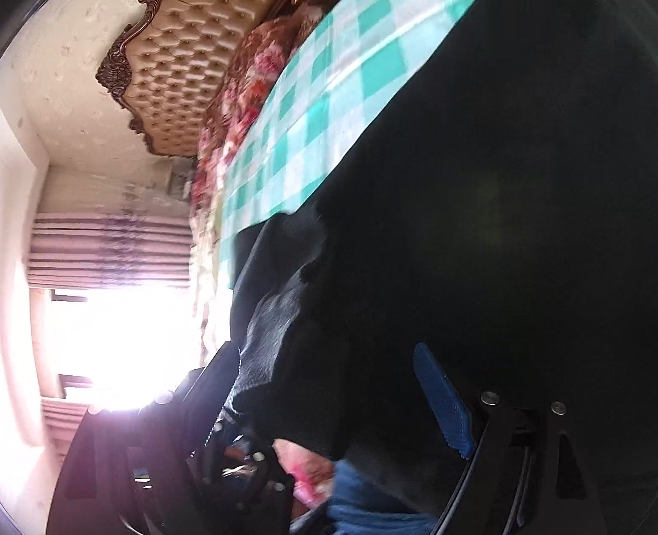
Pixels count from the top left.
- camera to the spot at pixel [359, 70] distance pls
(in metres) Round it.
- 0.21m.
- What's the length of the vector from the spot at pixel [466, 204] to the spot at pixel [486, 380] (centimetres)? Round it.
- 9cm.
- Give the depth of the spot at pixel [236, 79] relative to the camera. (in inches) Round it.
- 38in.
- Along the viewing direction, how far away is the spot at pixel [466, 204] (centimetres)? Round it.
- 12cm.
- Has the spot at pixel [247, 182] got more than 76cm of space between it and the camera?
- No.
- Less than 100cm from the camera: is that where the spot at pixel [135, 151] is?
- No.
